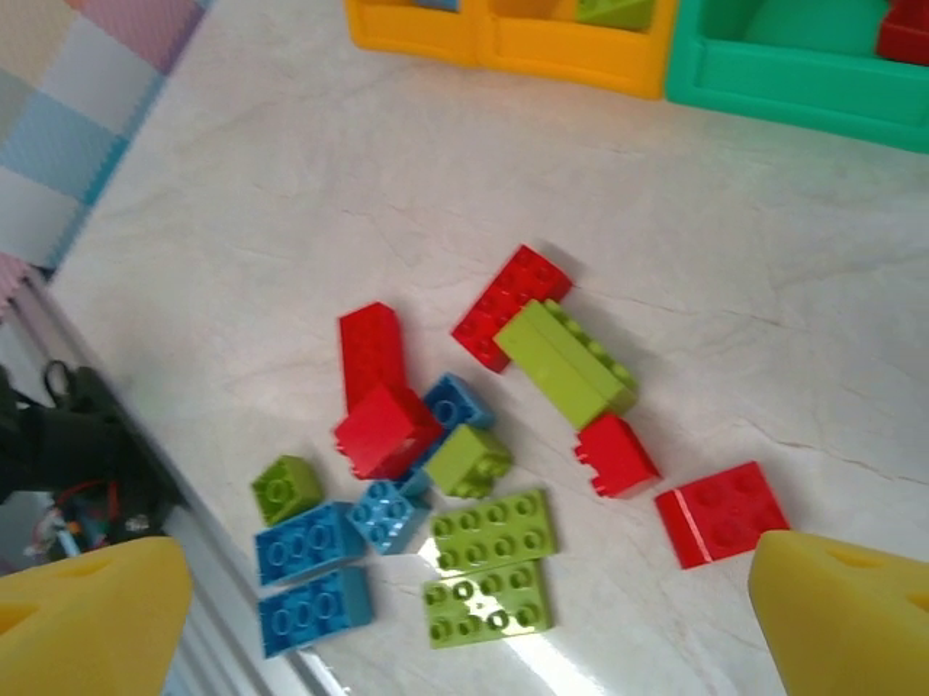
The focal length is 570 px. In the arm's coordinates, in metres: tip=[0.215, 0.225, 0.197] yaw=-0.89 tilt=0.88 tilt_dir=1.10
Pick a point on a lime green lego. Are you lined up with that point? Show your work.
Lime green lego: at (288, 489)
Spot straight below the gripper: (654, 548)
Gap right in the picture ≈ -0.204 m
Gap up in the picture ≈ 0.034 m
Picture right, in the arm's axes = (cos(yaw), sin(yaw)) = (cos(-0.89), sin(-0.89)) = (0.629, -0.777)
Picture up, in the arm's axes = (-sin(yaw), cos(yaw)) = (0.777, 0.629)
Move = gap right × picture right + gap up × picture up = -0.204 × (0.629, -0.777) + 0.034 × (0.777, 0.629) = (-0.102, 0.180) m
New position = tip + move = (0.215, 0.225) + (-0.102, 0.180) = (0.113, 0.405) m
Distance to move = √((-0.102)² + 0.180²) = 0.207 m
Lined up (within 0.02 m)? 0.207 ≥ 0.02, so no
